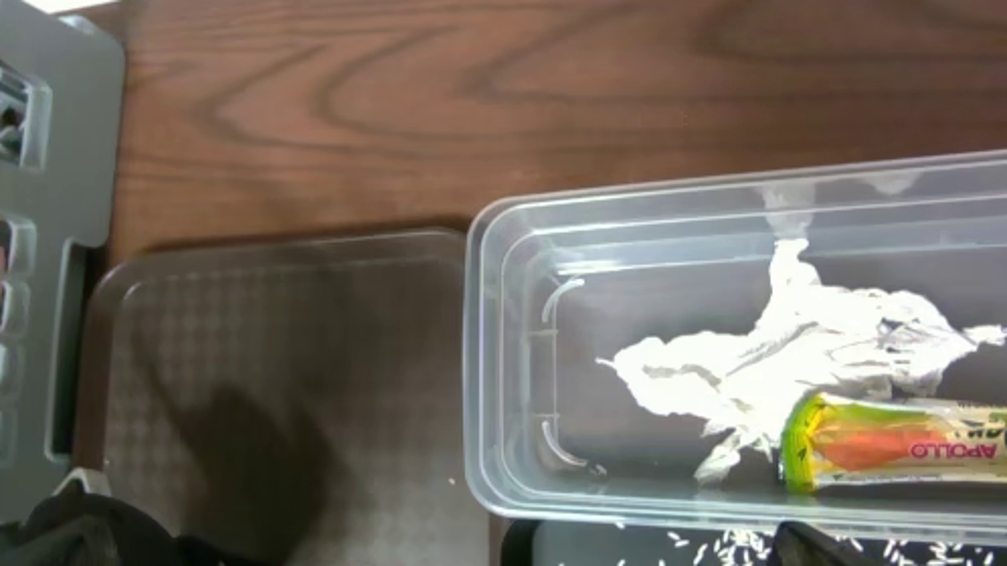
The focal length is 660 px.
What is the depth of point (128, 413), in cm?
44.8
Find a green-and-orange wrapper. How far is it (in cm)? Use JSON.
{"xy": [858, 441], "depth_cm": 28.6}
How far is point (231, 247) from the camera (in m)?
0.443
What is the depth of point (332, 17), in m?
0.444
